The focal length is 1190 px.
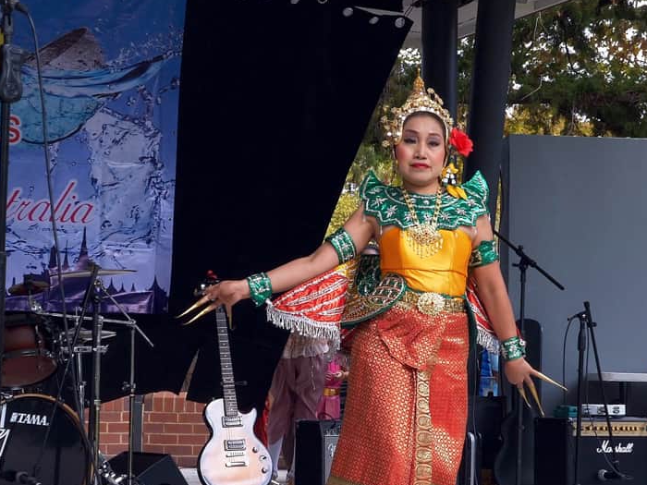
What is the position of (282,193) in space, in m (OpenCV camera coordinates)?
(-0.26, -0.31, 7.67)

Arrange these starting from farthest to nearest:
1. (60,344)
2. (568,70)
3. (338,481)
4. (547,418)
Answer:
(568,70) → (547,418) → (60,344) → (338,481)

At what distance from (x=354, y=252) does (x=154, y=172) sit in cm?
297

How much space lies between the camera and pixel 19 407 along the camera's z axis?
5821 millimetres

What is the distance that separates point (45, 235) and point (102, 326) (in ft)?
2.81

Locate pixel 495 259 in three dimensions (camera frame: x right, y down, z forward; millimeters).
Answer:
(681, 66, 4673)

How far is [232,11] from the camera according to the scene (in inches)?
299

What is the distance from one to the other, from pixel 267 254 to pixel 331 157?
776mm

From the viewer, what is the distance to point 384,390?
4263mm

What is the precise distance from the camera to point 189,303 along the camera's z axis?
24.2 feet

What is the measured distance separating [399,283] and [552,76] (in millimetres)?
8974

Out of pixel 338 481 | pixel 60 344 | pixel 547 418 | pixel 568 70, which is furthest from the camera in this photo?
pixel 568 70

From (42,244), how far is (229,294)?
3.09 m

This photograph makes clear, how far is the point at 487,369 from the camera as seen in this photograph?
828 cm

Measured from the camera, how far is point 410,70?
13891mm

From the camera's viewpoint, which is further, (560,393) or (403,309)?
(560,393)

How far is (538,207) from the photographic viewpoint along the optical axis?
27.7 ft

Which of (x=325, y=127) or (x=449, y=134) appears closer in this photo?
(x=449, y=134)

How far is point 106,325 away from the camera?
7071 mm

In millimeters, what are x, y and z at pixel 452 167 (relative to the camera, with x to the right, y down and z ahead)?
(517, -300, 4755)

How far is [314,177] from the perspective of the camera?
776 centimetres

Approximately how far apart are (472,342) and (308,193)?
3091 millimetres
